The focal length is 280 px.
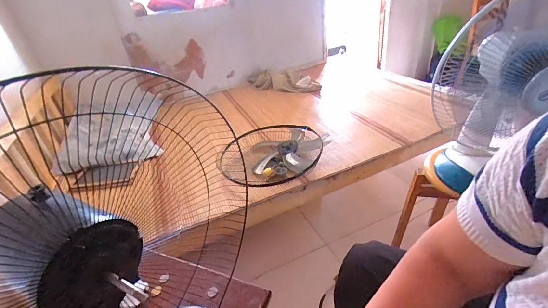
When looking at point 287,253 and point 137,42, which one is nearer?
point 287,253

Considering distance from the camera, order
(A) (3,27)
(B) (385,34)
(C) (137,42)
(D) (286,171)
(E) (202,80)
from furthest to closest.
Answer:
(B) (385,34) → (E) (202,80) → (C) (137,42) → (A) (3,27) → (D) (286,171)

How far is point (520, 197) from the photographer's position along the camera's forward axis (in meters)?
0.238

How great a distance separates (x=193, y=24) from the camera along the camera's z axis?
149.7cm

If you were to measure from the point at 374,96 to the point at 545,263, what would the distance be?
1.242m

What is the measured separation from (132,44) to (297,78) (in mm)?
960

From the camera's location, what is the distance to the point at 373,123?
1.225m

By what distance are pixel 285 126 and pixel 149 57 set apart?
980mm

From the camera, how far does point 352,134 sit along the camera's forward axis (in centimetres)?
117.3

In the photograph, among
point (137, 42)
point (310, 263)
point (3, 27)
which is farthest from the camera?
point (137, 42)

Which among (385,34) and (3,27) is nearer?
(3,27)

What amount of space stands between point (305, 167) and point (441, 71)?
0.518m

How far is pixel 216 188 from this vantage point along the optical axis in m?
0.984

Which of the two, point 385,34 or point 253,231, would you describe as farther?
point 385,34

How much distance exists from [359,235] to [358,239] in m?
0.038

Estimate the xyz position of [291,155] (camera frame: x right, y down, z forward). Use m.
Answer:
(0.064, 0.006, 1.039)

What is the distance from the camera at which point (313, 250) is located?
115.7cm

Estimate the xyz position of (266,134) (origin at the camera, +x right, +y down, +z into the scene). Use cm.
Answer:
(-3.3, -8.9, 123.0)

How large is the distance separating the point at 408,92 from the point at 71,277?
1.517 metres

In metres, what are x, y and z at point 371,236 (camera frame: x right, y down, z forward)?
(0.438, 0.371, 1.251)

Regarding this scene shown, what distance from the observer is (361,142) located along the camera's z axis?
3.708 ft

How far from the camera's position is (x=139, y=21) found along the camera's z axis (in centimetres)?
144.2

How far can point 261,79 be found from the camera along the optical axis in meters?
1.735
